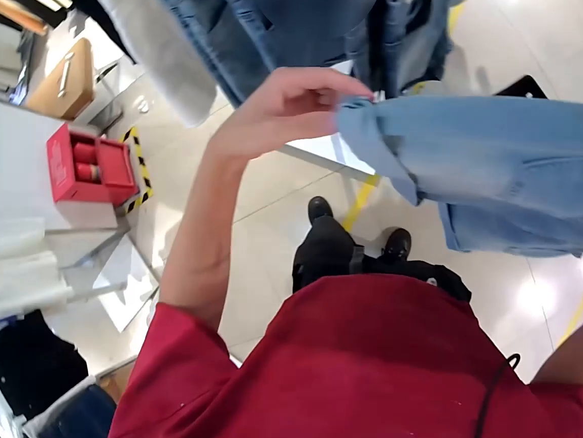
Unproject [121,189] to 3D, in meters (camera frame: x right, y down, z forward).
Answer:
(-1.056, -0.158, 1.717)

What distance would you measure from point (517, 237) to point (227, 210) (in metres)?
0.388

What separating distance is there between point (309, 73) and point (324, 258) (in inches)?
19.90

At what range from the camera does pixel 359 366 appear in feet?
0.924

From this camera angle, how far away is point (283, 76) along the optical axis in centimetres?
23.7

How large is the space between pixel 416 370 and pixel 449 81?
144.3 cm

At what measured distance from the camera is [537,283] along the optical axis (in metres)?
1.196

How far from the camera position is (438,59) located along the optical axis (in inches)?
19.58

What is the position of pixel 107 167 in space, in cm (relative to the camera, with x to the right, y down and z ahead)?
(-111.0, -27.5, 160.5)

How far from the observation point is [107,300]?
6.294ft

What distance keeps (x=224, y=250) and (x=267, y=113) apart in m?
0.169

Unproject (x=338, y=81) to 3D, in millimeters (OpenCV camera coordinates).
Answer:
(36, -109, 228)

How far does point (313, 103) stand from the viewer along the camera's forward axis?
273 millimetres

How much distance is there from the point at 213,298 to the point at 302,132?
0.212 metres

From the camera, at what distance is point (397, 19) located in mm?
239

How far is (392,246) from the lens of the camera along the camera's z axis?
134.8 centimetres

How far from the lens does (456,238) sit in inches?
20.46
